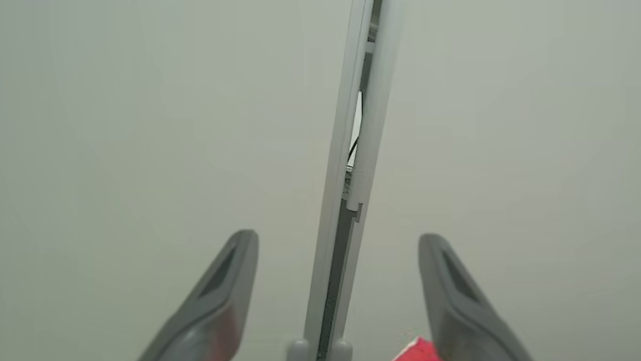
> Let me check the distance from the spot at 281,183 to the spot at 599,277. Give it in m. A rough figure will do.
0.67
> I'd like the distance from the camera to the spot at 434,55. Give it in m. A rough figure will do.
0.65
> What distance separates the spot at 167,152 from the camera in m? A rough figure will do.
0.62
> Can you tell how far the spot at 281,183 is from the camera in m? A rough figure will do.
0.65
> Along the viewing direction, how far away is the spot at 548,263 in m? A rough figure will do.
0.75
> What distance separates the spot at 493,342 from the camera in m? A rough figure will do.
0.07
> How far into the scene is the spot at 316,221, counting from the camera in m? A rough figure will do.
0.67
